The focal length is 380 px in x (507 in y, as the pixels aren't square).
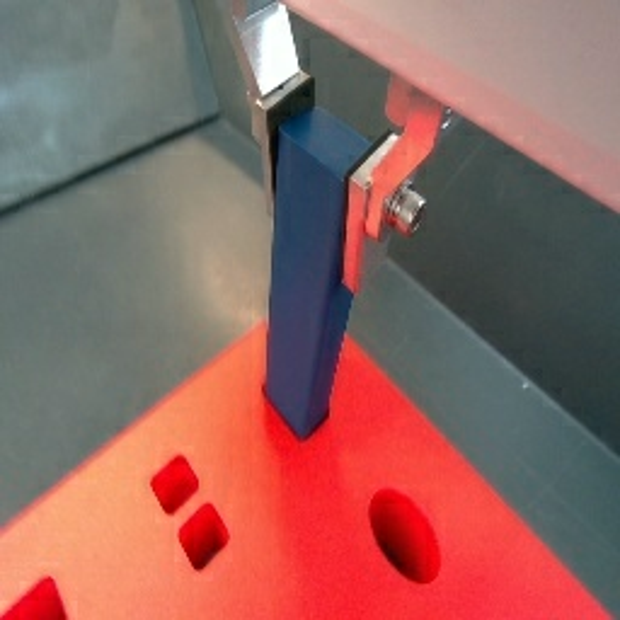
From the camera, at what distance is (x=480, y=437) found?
0.27 metres

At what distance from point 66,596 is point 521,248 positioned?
1.026 feet

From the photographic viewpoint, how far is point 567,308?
267 millimetres

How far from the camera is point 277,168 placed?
0.13m

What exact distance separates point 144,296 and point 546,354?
1.037 ft

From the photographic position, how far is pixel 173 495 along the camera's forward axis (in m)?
0.20

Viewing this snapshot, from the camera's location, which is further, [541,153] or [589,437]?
[589,437]

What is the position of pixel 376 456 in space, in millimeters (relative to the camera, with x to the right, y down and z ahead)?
(39, 58, 198)

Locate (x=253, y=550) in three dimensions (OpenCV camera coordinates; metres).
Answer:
(-0.023, 0.082, 0.169)

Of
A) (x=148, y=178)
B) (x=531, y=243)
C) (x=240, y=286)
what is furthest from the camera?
(x=148, y=178)

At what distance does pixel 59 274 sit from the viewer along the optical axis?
12.31 inches

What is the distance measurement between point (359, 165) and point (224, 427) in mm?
129

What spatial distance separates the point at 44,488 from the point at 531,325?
0.34m

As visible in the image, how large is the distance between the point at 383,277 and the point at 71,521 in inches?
10.50

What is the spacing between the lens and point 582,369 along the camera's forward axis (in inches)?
10.60

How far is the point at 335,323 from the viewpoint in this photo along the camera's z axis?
15.6cm

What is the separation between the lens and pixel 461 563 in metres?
0.17

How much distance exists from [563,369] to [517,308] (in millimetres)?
45

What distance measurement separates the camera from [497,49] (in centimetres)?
6.6

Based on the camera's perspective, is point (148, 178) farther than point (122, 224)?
Yes

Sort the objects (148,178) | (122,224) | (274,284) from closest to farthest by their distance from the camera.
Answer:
(274,284)
(122,224)
(148,178)

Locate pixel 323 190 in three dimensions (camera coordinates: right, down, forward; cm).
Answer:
(0.6, -2.9, 12.1)

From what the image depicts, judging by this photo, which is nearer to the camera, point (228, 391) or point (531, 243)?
point (228, 391)
